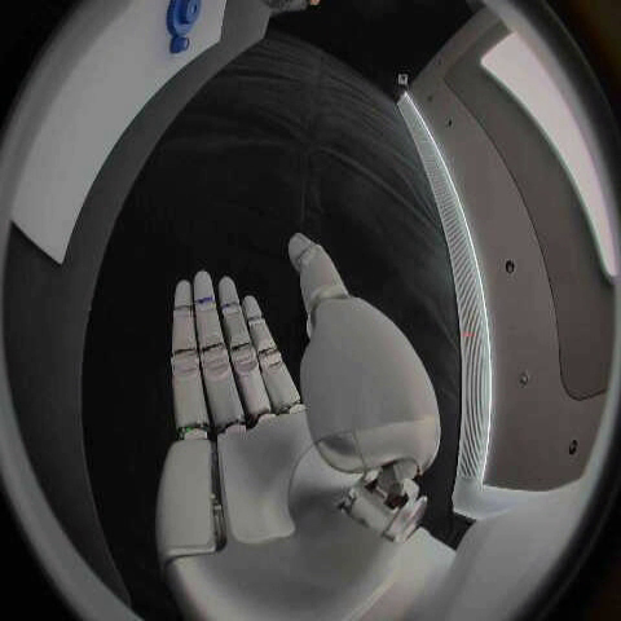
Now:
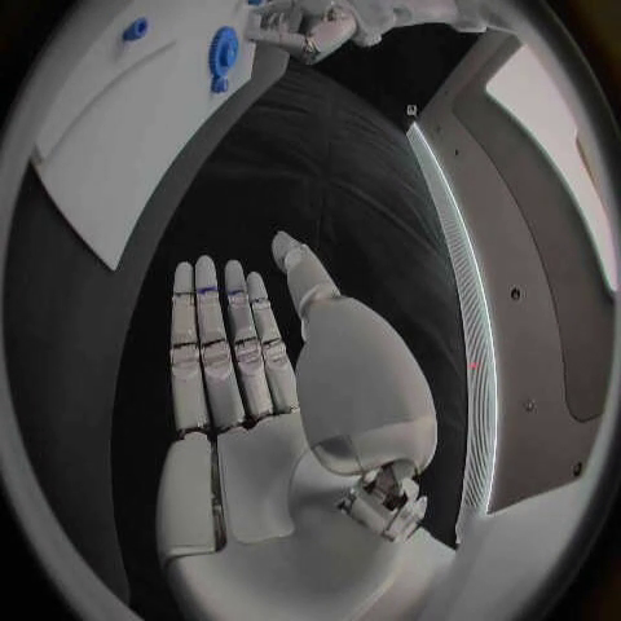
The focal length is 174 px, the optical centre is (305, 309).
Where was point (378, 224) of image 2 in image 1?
[368, 193]
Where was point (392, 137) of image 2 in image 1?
[382, 106]
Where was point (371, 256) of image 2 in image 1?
[362, 226]
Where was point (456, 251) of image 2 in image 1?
[448, 221]
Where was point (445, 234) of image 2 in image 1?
[438, 204]
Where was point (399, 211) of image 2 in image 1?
[390, 180]
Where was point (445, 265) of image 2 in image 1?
[438, 236]
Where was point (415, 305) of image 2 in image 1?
[409, 276]
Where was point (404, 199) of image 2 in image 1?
[395, 168]
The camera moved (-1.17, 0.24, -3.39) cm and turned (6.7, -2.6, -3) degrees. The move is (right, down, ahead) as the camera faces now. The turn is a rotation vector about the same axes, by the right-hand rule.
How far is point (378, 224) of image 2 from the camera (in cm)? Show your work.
Same point in image 1: (368, 193)
Lens distortion: too large to triangulate
Depth ≈ 99.2 cm
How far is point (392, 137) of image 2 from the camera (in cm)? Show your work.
Same point in image 1: (382, 106)
Lens distortion: too large to triangulate
Depth ≈ 170.1 cm
